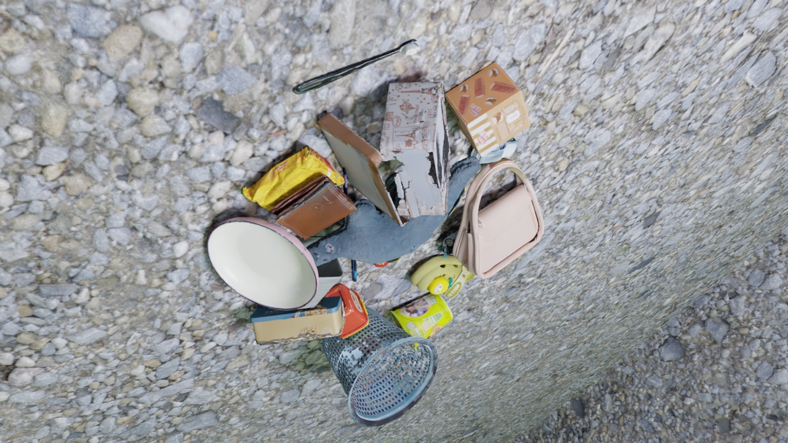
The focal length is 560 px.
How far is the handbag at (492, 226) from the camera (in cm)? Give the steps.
Edge pixels: (452, 250), (534, 190)
True size ≈ 20.1 cm
Apparent size = √((534 - 452)² + (250 - 190)²) = 102 px
Depth = focal length · true size / apparent size = 560 · 20.1 / 102 = 110.4 cm
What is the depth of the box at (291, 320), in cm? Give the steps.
Edge pixels: (253, 327), (344, 315)
True size ≈ 17.5 cm
Apparent size = √((344 - 253)² + (327 - 315)²) = 92 px
Depth = focal length · true size / apparent size = 560 · 17.5 / 92 = 106.5 cm
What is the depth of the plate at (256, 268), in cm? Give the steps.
Edge pixels: (208, 236), (317, 290)
True size ≈ 19.6 cm
Apparent size = √((317 - 208)² + (290 - 236)²) = 122 px
Depth = focal length · true size / apparent size = 560 · 19.6 / 122 = 90.0 cm
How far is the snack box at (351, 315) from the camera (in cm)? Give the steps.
Edge pixels: (338, 283), (355, 333)
True size ≈ 10.8 cm
Apparent size = √((355 - 338)² + (333 - 283)²) = 53 px
Depth = focal length · true size / apparent size = 560 · 10.8 / 53 = 114.1 cm
